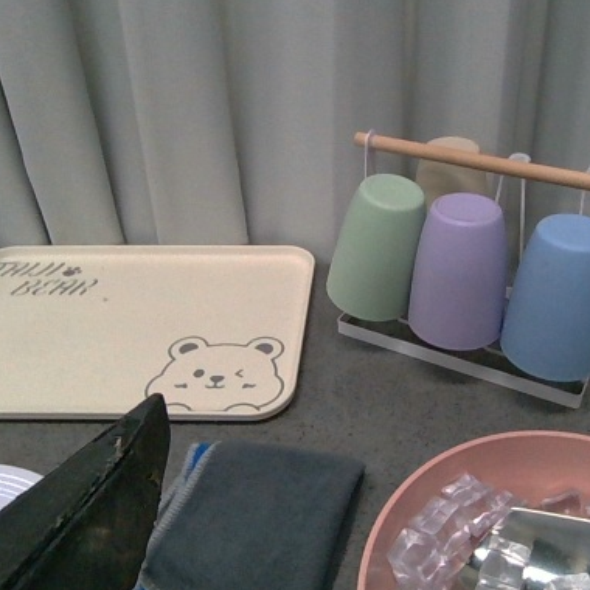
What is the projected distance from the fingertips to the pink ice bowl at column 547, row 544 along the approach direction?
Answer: 4.9 in.
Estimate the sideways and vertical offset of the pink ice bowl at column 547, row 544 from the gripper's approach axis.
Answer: Right 3.4 in / down 8.1 in.
